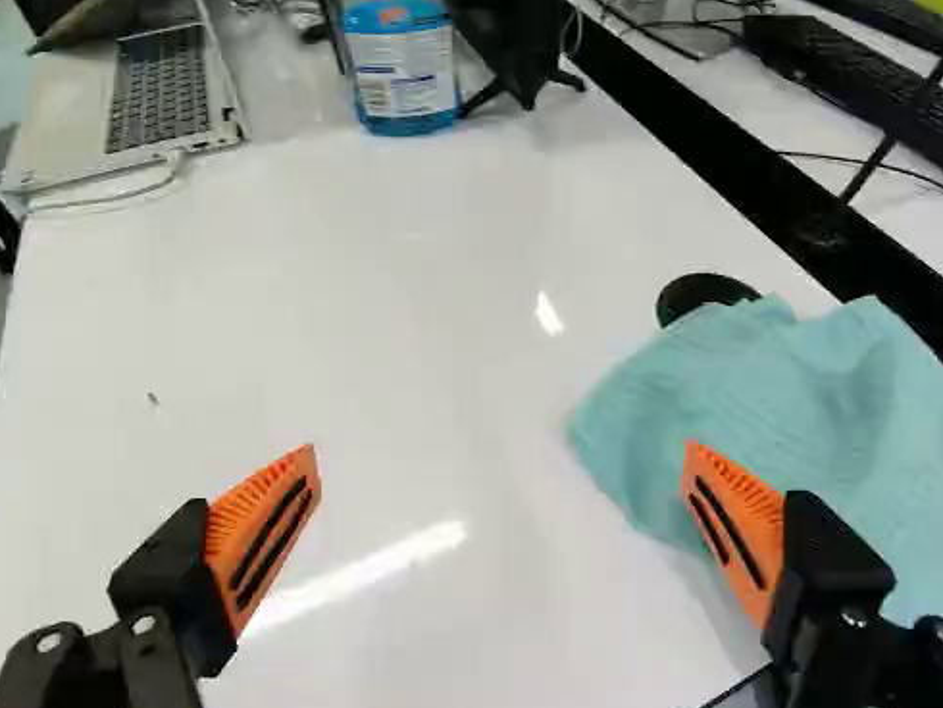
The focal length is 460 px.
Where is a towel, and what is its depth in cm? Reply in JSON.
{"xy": [724, 370], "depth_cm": 27.7}
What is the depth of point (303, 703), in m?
0.217
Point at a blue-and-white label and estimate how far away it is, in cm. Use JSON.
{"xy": [399, 39], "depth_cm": 40.5}
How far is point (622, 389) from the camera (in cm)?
29.5
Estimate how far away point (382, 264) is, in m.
0.378
